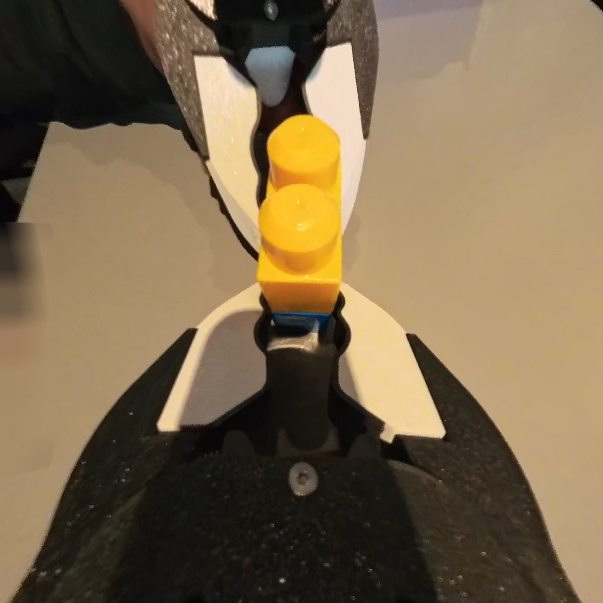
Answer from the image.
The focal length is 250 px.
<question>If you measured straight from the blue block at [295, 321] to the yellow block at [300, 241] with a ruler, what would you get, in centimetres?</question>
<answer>5.8 cm</answer>
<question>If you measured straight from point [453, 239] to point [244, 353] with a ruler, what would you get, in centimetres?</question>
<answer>17.5 cm</answer>
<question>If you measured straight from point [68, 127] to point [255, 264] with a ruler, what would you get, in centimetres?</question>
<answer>23.5 cm</answer>
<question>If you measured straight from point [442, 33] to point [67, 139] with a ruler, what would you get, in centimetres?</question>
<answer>39.3 cm</answer>
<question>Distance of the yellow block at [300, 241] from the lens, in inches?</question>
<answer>3.0 in</answer>
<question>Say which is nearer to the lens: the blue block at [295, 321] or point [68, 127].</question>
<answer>The blue block at [295, 321]</answer>
